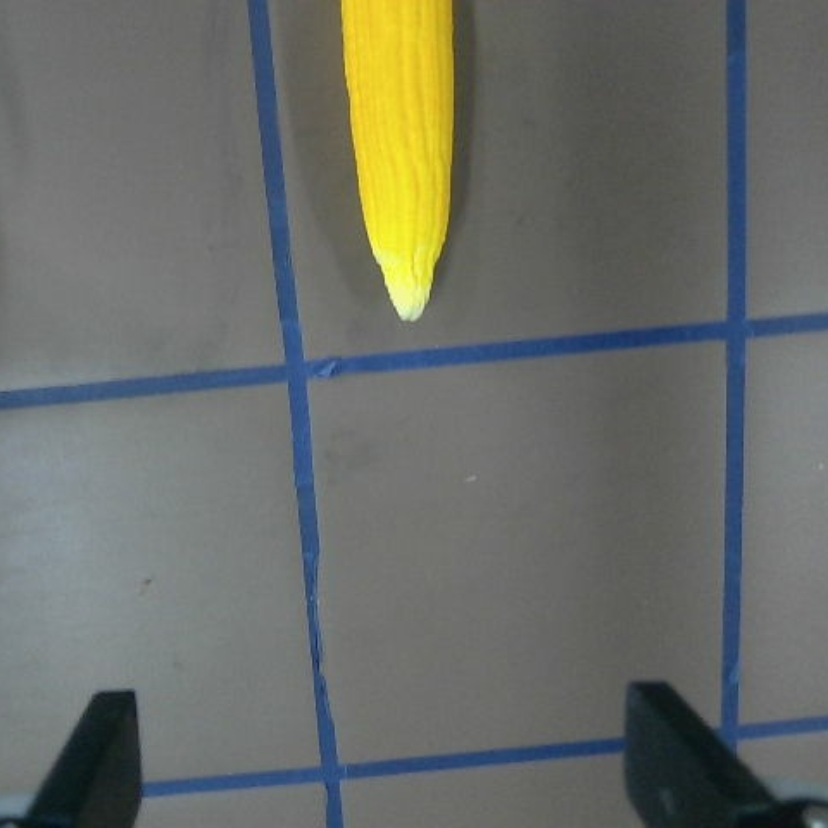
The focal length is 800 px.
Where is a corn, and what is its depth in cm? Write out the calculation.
Location: (395, 38)
Endpoints: (356, 161), (451, 157)
Size in pixels = √((451 − 356)² + (161 − 157)²) = 95 px
Real size ≈ 4.4 cm
Depth = focal length × real size ÷ size in pixels = 800 × 4.4 ÷ 95 = 37.1 cm
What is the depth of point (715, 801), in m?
0.112
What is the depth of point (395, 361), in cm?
42.5
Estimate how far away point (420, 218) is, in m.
0.371
